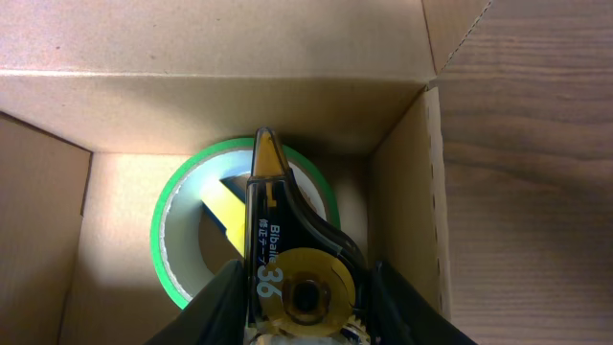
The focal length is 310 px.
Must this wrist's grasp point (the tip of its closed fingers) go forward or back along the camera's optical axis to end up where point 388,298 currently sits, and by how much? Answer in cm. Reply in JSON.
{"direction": "back", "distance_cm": 2.4}

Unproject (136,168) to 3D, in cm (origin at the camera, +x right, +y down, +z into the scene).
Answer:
(-10.9, -0.2, 20.2)

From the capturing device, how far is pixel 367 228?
7.72 inches

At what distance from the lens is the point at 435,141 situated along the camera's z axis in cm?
10.6

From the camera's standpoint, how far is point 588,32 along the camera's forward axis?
22.7 centimetres

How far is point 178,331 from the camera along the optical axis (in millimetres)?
59

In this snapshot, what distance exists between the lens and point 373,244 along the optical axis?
7.24 inches

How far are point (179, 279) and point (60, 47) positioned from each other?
0.346ft

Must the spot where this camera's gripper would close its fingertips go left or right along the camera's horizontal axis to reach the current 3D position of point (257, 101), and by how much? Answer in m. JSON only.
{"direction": "left", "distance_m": 0.019}

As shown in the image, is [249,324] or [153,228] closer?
[249,324]

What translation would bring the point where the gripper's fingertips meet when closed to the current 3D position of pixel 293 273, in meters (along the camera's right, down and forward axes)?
(-0.002, -0.008, -0.012)

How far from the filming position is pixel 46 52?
0.113 metres

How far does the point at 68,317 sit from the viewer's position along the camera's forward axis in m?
0.183

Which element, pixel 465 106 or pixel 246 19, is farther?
pixel 465 106

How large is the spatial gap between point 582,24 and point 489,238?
17.8cm

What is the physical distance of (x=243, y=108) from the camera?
13.4 centimetres

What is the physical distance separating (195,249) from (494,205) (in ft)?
0.622

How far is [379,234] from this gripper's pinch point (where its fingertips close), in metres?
0.086

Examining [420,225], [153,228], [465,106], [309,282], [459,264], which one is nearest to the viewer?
[309,282]

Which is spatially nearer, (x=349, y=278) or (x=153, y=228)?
(x=349, y=278)

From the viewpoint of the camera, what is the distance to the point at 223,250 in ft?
0.625

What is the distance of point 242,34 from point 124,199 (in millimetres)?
141

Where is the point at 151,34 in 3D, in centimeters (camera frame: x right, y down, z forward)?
(-5.7, -5.1, 11.5)

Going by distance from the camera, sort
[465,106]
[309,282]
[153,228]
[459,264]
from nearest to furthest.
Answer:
1. [309,282]
2. [153,228]
3. [459,264]
4. [465,106]

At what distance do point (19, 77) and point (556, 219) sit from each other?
28.7 cm

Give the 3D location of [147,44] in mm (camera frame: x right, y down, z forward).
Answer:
(-58, -47, 114)

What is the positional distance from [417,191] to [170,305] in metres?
0.157
